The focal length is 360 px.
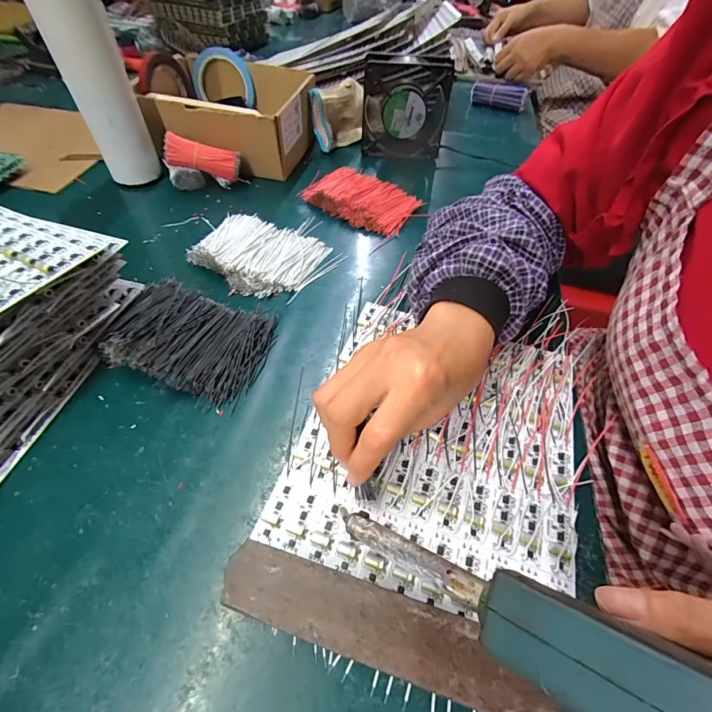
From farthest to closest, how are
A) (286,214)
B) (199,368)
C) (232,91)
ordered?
(232,91) → (286,214) → (199,368)

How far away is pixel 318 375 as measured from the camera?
12.33 inches

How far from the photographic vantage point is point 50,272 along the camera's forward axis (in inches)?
9.90

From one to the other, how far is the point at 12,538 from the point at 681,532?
38.6cm

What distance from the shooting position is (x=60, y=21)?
13.73 inches

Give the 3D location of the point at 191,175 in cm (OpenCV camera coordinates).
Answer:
(-21.5, -23.7, 47.0)

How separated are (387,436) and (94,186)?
1.702ft

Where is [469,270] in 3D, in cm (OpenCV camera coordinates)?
(8.8, -6.7, 27.8)

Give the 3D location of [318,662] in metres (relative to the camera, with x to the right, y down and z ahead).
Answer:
(-0.020, 0.164, 0.192)

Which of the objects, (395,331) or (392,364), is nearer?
(392,364)

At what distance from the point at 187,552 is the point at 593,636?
21.4 cm

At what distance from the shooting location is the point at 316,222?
0.449m

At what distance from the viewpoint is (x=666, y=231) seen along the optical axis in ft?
0.682

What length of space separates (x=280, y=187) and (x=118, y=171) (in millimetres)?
209

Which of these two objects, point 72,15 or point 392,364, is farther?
point 72,15

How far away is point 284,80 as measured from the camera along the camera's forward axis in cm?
55.8

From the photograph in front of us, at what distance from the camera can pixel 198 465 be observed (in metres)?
0.258

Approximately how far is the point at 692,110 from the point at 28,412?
460 mm

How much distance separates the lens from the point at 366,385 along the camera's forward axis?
0.686ft

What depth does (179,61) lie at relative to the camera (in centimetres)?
53.7

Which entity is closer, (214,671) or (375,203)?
(214,671)

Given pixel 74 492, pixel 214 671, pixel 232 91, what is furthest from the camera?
pixel 232 91

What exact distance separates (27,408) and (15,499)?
0.209ft
